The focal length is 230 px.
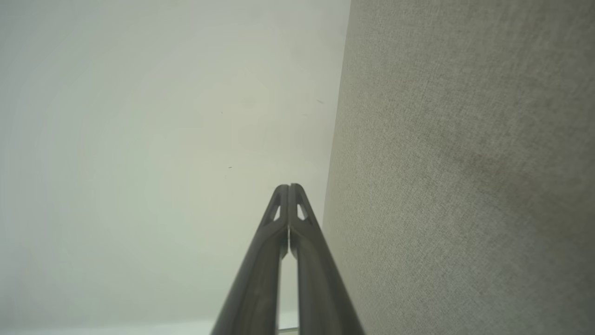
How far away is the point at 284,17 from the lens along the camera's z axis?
41.2 cm

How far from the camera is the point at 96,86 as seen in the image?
417 mm

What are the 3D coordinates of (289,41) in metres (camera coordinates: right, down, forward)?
(-0.017, -0.273, 0.427)

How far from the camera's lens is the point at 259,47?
424 mm

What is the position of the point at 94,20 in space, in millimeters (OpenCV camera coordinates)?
(-359, -290, 376)

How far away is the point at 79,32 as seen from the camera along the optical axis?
0.38m

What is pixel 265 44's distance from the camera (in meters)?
0.42

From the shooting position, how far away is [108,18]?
378mm

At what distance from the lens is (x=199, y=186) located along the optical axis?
0.57 meters

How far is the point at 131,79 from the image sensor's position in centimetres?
42.1

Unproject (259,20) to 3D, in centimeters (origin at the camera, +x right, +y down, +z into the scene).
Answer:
(-7.0, -30.1, 40.8)

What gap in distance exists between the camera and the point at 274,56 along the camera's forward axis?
43.4 cm
